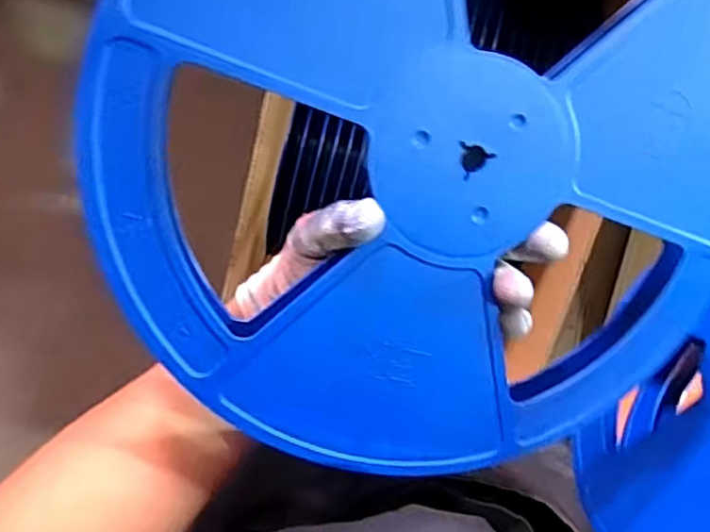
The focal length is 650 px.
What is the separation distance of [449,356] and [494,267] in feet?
0.166

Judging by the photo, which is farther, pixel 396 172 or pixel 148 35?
pixel 396 172

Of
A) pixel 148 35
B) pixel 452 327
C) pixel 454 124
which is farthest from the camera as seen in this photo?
pixel 452 327

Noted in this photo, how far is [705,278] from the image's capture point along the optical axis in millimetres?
341

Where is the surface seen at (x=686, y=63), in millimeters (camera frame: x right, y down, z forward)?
(169, -103, 304)

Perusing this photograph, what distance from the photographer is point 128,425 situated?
1.159ft

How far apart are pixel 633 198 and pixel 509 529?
19.8cm

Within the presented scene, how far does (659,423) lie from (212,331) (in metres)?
0.325

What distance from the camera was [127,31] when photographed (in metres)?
0.264

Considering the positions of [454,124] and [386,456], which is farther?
[386,456]

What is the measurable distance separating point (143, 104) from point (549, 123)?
0.591 feet

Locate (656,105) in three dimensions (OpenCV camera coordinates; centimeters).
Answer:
(15.5, -8.2, 31.0)

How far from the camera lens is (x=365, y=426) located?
33.8 centimetres

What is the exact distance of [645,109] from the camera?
0.308 m

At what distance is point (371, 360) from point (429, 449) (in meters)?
0.060

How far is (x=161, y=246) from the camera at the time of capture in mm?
298

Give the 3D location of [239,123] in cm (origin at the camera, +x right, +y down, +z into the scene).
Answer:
(-10.9, -14.1, 65.2)

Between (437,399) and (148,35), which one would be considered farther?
(437,399)

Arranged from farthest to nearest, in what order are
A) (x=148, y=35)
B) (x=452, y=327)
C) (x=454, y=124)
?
(x=452, y=327), (x=454, y=124), (x=148, y=35)

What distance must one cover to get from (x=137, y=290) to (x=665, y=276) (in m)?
0.266

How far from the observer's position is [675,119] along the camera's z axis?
1.028 feet

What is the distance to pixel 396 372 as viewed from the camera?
334mm

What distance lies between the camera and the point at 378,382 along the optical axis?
0.333 meters
